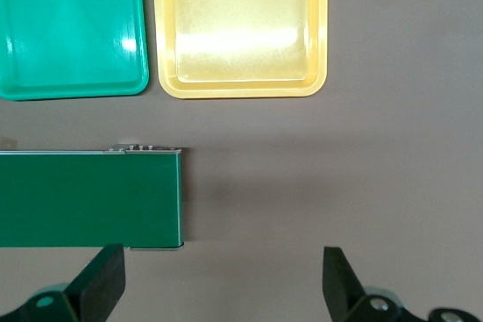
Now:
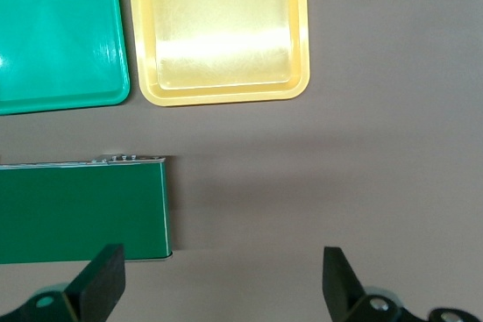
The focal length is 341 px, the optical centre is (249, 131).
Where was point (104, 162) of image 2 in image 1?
[121, 151]
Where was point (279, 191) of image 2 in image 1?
[290, 187]
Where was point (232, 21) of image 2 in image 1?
[252, 17]
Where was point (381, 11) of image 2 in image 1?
[399, 14]
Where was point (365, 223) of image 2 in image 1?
[373, 221]
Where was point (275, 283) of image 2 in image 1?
[282, 277]
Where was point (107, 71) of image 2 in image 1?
[126, 61]
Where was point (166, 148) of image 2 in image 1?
[181, 140]
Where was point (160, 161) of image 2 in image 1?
[176, 153]
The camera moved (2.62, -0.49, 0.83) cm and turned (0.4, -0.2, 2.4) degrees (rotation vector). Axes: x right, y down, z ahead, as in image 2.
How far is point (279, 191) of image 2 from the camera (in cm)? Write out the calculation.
Match in image 1: (290, 187)
Lens distortion: small
With the camera's turn undone = (290, 187) rotated by (-0.4, 0.2, -2.4) degrees = (294, 188)
Disparity in x = 294 - 279 = 15 px
Pixels from centre = 294 - 249 = 45 px
Depth = (focal length * move right - pixels from centre * move ahead) / disparity = (341 * 2.62 - 45 * 0.83) / 15 = (893.42 - 37.35) / 15 = 856.07 / 15 = 57.1 cm
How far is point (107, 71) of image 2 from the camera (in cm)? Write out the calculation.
Match in image 1: (126, 61)
Lens distortion: small
With the camera's turn undone = (126, 61) rotated by (-0.4, 0.2, -2.4) degrees = (125, 69)
Disparity in x = 125 - 107 = 18 px
Pixels from centre = 125 - 249 = -124 px
Depth = (focal length * move right - pixels from centre * move ahead) / disparity = (341 * 2.62 - (-124) * 0.83) / 18 = (893.42 - (-102.92)) / 18 = 996.34 / 18 = 55.4 cm
